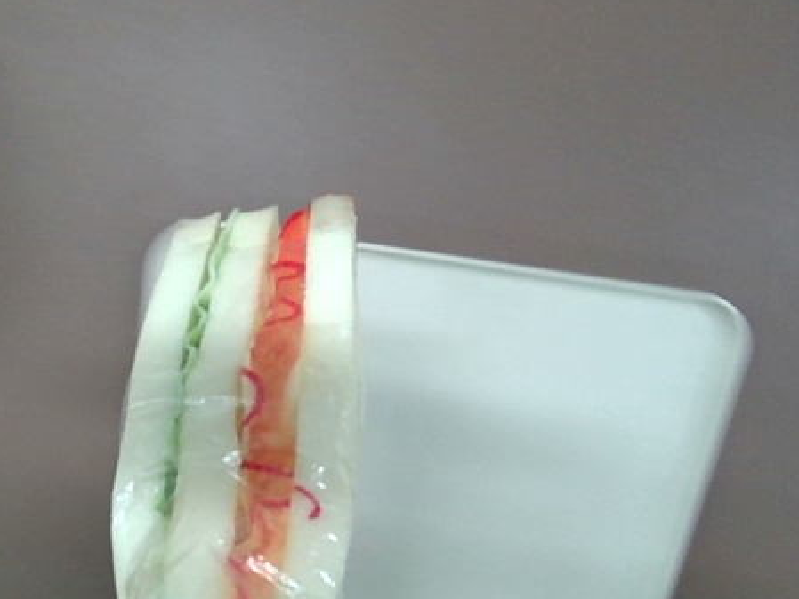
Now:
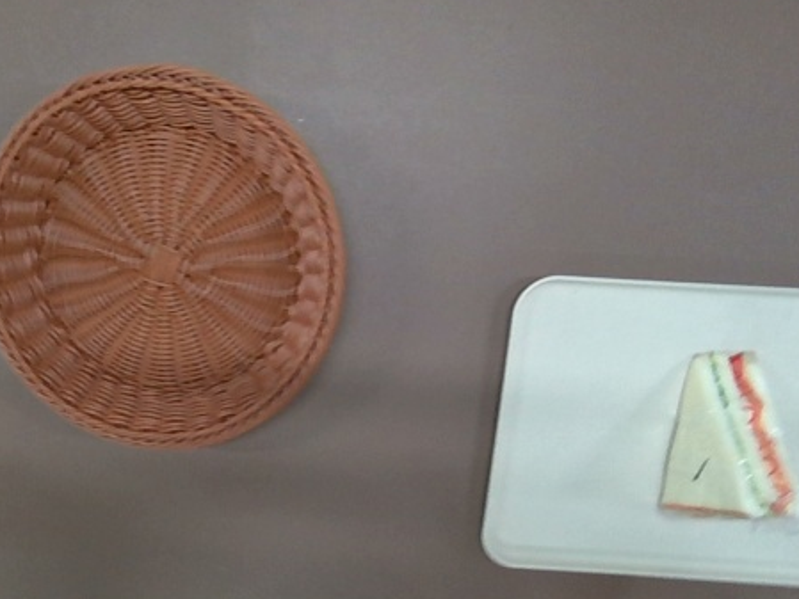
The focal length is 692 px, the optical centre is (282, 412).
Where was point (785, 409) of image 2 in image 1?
[505, 430]
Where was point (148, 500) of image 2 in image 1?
out of view
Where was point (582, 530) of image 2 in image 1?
hidden
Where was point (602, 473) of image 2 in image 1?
hidden
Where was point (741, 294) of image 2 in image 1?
[450, 273]
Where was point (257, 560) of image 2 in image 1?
out of view
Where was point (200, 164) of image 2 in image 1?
out of view
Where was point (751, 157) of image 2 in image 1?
[461, 90]
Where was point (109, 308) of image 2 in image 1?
out of view
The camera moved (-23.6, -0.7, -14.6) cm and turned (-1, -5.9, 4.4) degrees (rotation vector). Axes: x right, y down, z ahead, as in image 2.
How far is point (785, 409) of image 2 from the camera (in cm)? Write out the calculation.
In image 1: (505, 430)
Lens distortion: small
Corrected for the turn = (505, 430) rotated by (1, 5.9, -4.4) degrees = (587, 398)
Disparity in x = 587 - 785 = -198 px
Pixels from centre = 587 - 282 = 305 px
Depth = (focal length * move right - pixels from centre * move ahead) / disparity = (692 * (-23.6) - 305 * (-14.6)) / (-198) = (-16331.2 - (-4453)) / (-198) = -11878.2 / (-198) = 60.0 cm
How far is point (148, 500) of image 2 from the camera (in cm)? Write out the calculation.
In image 1: out of view, so can't triangulate
Estimated depth ≈ 65.1 cm
